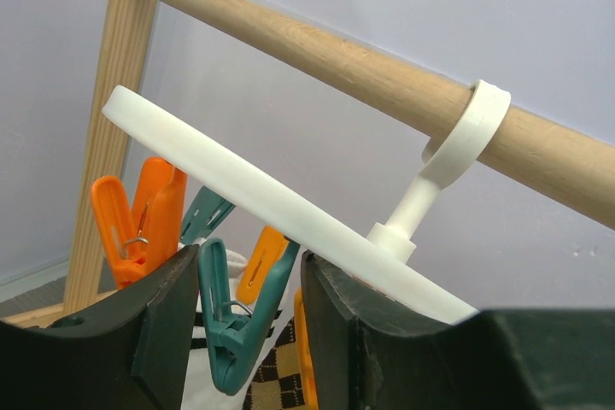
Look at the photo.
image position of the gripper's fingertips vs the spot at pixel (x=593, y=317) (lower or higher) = Higher.
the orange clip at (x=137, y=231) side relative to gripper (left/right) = Left.
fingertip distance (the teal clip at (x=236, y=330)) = 3 cm.
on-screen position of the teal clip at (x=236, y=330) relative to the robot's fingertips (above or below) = Below.
